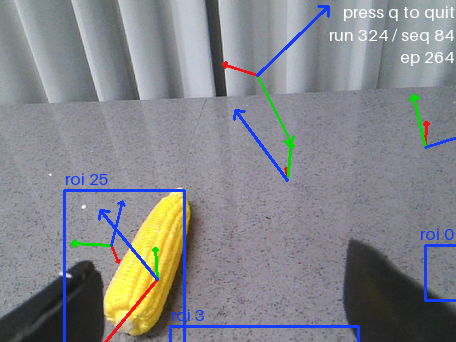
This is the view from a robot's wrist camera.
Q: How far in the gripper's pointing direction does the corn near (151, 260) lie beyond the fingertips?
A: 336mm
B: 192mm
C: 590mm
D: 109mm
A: B: 192mm
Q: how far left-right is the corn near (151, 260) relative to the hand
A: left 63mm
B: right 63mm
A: A: left 63mm
